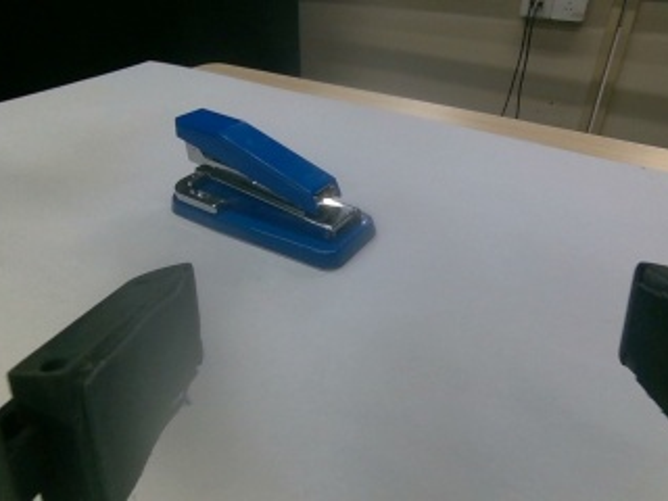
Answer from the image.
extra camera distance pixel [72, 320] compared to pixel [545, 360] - 4.0 cm
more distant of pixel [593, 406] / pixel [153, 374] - Pixel [593, 406]
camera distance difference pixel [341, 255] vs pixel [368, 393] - 6.3 cm
